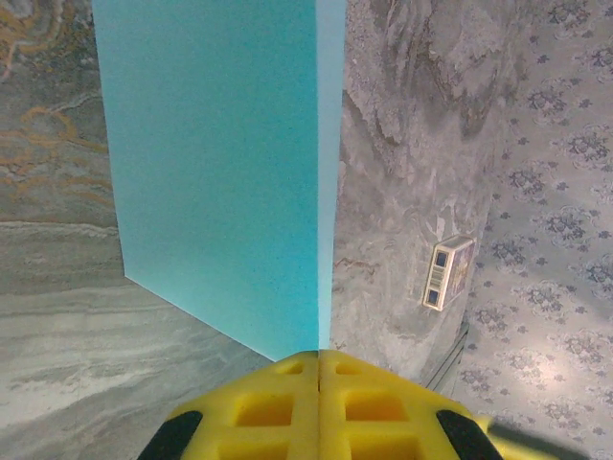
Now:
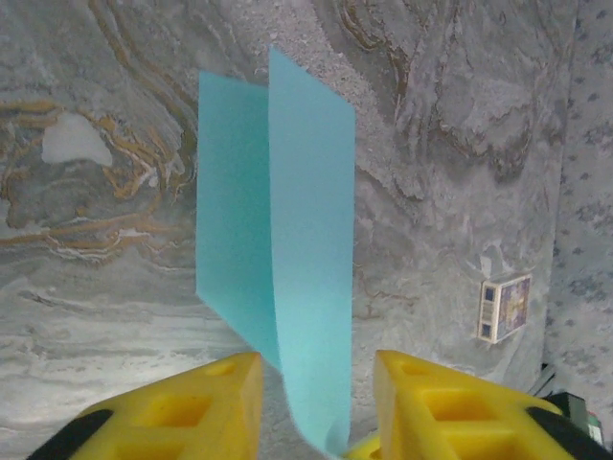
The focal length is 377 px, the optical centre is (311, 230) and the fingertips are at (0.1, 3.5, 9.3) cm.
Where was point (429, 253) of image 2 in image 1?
[396, 211]
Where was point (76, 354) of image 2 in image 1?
out of view
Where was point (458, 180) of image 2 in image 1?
[433, 126]
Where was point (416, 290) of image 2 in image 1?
[378, 256]
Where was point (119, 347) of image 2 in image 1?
out of view
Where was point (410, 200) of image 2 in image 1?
[387, 143]
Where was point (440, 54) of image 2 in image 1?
out of view
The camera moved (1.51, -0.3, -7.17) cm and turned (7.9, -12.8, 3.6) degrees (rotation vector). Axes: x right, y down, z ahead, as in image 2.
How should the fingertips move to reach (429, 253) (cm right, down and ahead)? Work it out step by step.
In image 1: (396, 211)
Lens distortion: small
With the camera's turn undone = (396, 211) rotated by (-7.9, 12.8, -3.6) degrees = (491, 255)
Parallax in x = 491 - 429 = 62 px
Pixels from centre = 491 - 311 = 180 px
Depth = (focal length × move right - pixels from centre × move ahead) / parallax = (377 × 1.51 - 180 × (-7.17)) / 62 = (569.27 - (-1290.6)) / 62 = 1859.87 / 62 = 30.0 cm
Right of the camera = (x - centre x) × depth / focal length = (429 - 311) × 30.0 / 377 = 9.4 cm
Down from the camera = (y - centre y) × depth / focal length = (253 - 230) × 30.0 / 377 = 1.8 cm
From the fingertips = (right, down, depth) - fingertips = (9.4, 1.8, 30.0) - (0.1, 3.5, 9.3) = (9.3, -1.7, 20.7) cm
Would closing now pinch that exact spot? no
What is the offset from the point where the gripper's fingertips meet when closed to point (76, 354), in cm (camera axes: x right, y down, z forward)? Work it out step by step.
In image 1: out of view, so can't triangulate
Depth ≈ 13.7 cm
Right of the camera ≈ -8.7 cm
Down from the camera ≈ 4.5 cm
From the fingertips = (right, down, depth) - fingertips = (-8.7, 4.5, 13.7) - (0.1, 3.5, 9.3) = (-8.8, 1.0, 4.4) cm
Would closing now pinch that exact spot? no
